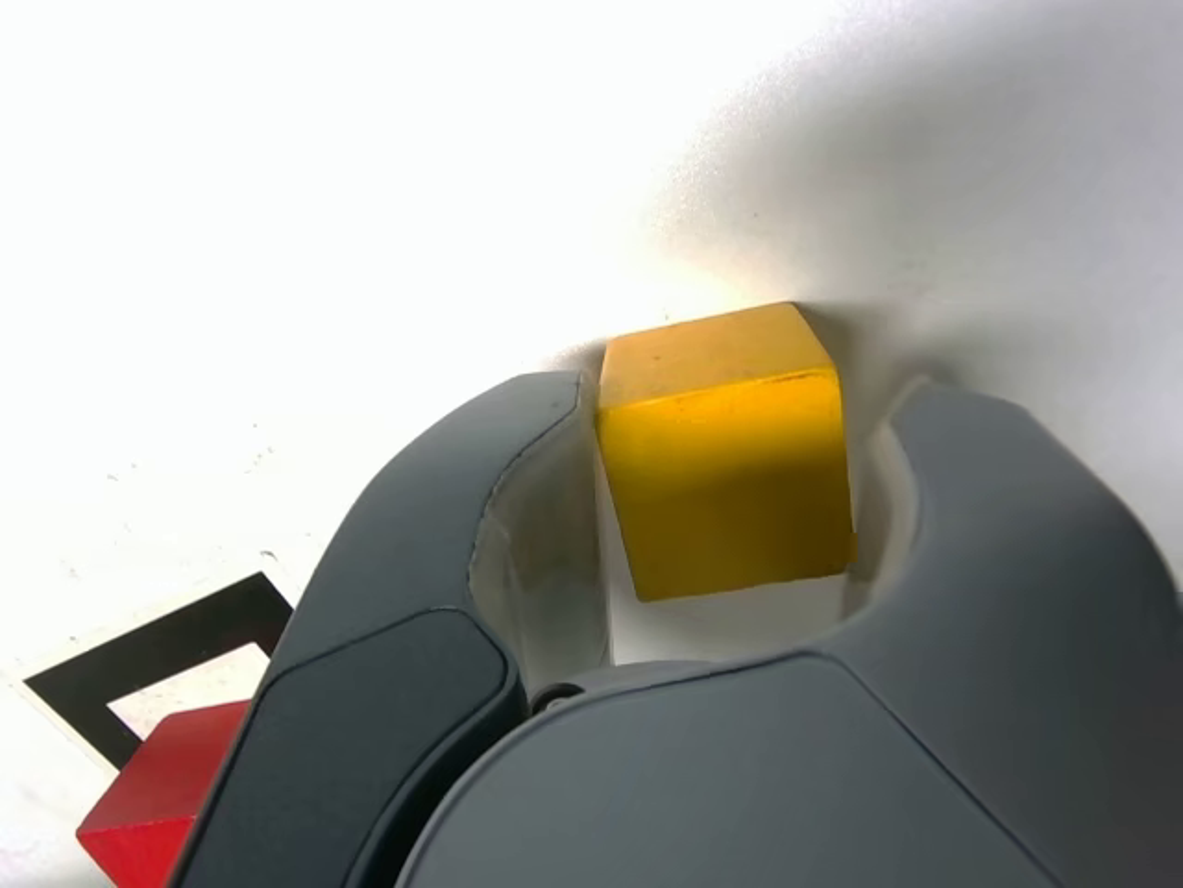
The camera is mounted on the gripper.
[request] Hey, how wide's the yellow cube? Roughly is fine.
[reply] Roughly 4 centimetres.
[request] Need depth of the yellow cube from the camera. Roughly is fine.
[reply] Roughly 11 centimetres.
